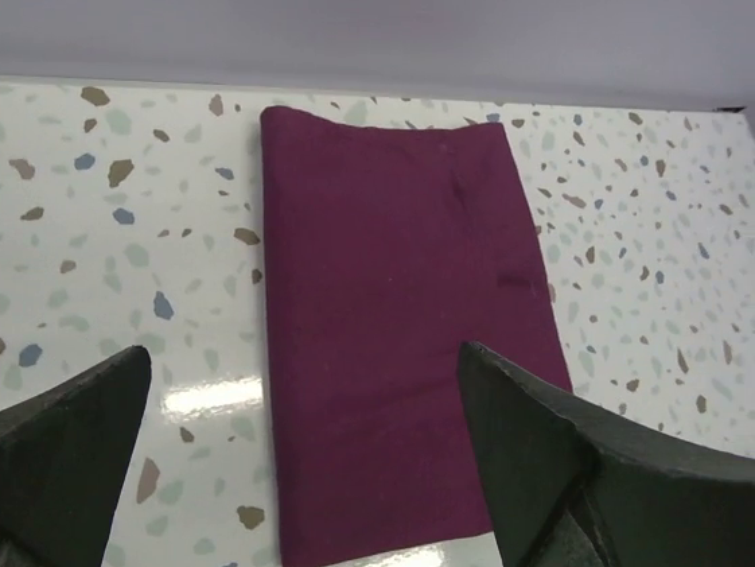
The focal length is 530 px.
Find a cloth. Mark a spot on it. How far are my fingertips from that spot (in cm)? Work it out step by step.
Where the fingertips would meet: pixel (304, 349), depth ≈ 14.8 cm
Cloth: pixel (403, 257), depth ≈ 44.9 cm
Ahead = object depth - fingertip depth = 44.9 - 14.8 = 30.1 cm
Right of the fingertips ≈ 6.8 cm
Down from the fingertips ≈ -2.9 cm
Total distance = sqrt(ahead^2 + right^2 + down^2) = sqrt(30.1^2 + 6.8^2 + (-2.9)^2) = 31.0 cm
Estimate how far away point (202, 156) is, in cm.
42.0
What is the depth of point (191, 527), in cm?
34.0
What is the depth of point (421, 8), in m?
0.41
